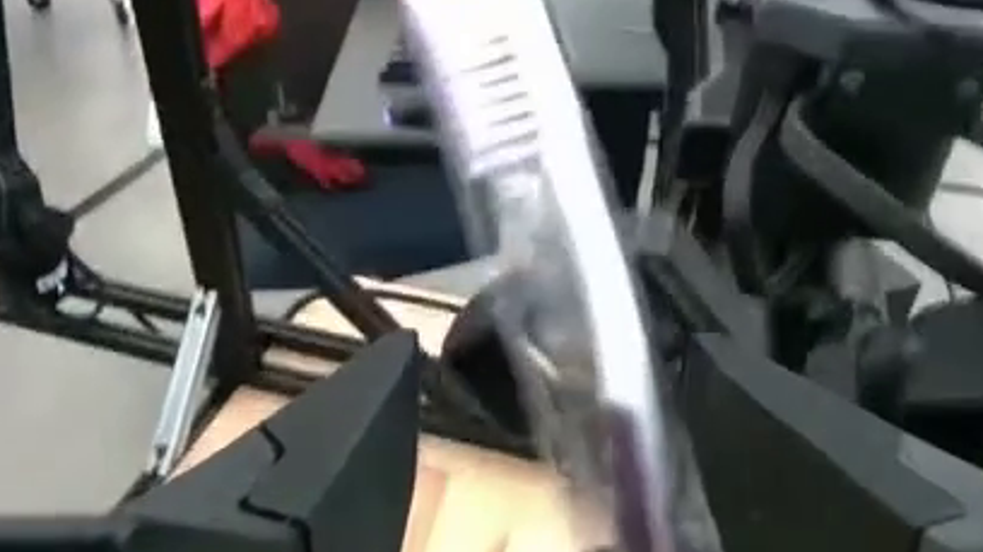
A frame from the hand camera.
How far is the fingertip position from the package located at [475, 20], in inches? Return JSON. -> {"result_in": 2.1}
